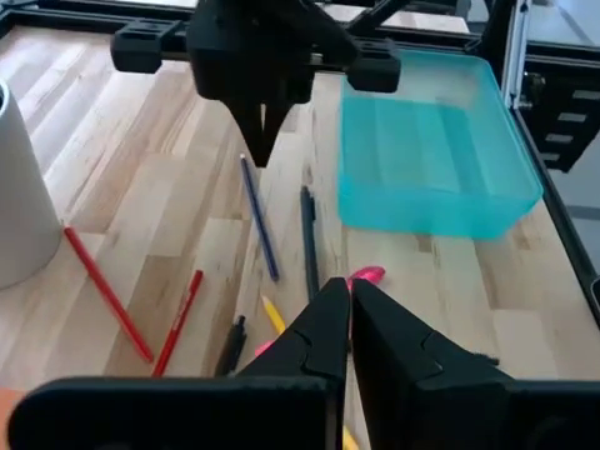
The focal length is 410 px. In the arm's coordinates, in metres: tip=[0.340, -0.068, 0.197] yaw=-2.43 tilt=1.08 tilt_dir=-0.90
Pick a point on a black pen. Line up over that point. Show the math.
Black pen: at (308, 200)
Spot straight below the gripper: below the picture
Error right in the picture ≈ -0.007 m
Error up in the picture ≈ 0.240 m
Picture right, in the arm's axes = (cos(yaw), sin(yaw)) = (cos(-2.43), sin(-2.43)) = (-0.757, -0.653)
Picture up, in the arm's axes = (-sin(yaw), cos(yaw)) = (0.653, -0.757)
Move = error right × picture right + error up × picture up = -0.007 × (-0.757, -0.653) + 0.240 × (0.653, -0.757) = (0.162, -0.177) m
Target = tip + move = (0.340, -0.068) + (0.162, -0.177) = (0.502, -0.245) m
Length of the move = √(0.162² + (-0.177)²) = 0.240 m
Lined up to begin with (within 0.02 m)? 0.240 ≥ 0.02, so no
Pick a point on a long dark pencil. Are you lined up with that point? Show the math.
Long dark pencil: at (253, 191)
Spot straight below the gripper: below the picture
Error right in the picture ≈ -0.064 m
Error up in the picture ≈ 0.252 m
Picture right, in the arm's axes = (cos(yaw), sin(yaw)) = (cos(-2.43), sin(-2.43)) = (-0.757, -0.653)
Picture up, in the arm's axes = (-sin(yaw), cos(yaw)) = (0.653, -0.757)
Move = error right × picture right + error up × picture up = -0.064 × (-0.757, -0.653) + 0.252 × (0.653, -0.757) = (0.213, -0.149) m
Target = tip + move = (0.340, -0.068) + (0.213, -0.149) = (0.553, -0.217) m
Length of the move = √(0.213² + (-0.149)²) = 0.260 m
Lined up (within 0.02 m)? 0.260 ≥ 0.02, so no
